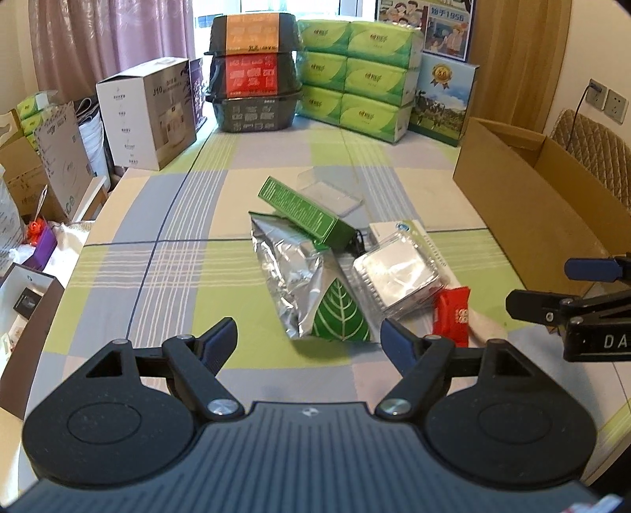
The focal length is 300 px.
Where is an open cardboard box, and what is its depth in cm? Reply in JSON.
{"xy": [532, 197], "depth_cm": 28.5}
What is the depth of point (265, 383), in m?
0.230
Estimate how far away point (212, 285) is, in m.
0.304
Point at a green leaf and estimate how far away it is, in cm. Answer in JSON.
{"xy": [304, 284], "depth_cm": 26.2}
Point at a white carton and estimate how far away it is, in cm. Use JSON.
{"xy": [148, 111], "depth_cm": 38.6}
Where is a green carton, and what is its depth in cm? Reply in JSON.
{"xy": [306, 213], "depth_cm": 31.9}
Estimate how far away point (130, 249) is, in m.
0.334
